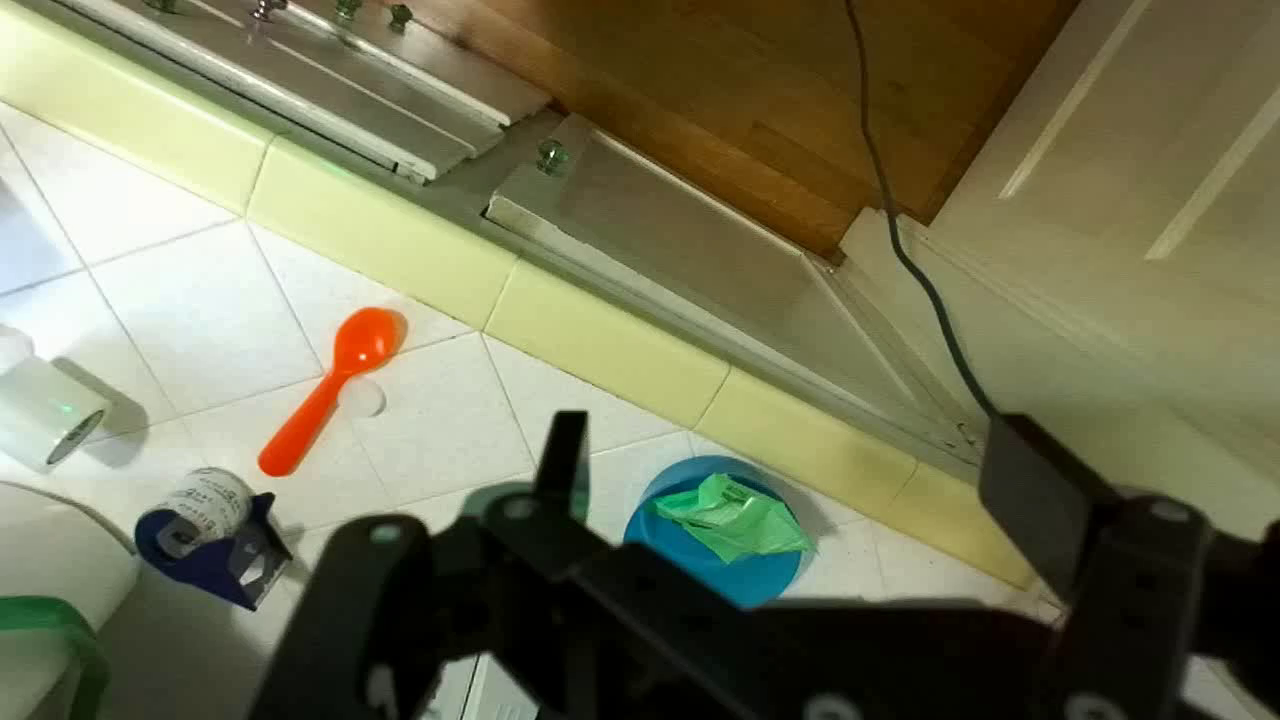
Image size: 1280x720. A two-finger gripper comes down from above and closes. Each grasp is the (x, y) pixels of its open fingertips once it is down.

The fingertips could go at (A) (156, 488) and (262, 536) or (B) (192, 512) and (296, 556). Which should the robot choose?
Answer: A

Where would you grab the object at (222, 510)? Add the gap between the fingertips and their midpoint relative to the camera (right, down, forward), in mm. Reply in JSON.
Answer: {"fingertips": [[147, 505], [265, 535]], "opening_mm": 79, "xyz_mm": [-300, 108, 503]}

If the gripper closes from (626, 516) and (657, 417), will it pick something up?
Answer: No

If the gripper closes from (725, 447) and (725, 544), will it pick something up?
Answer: Yes

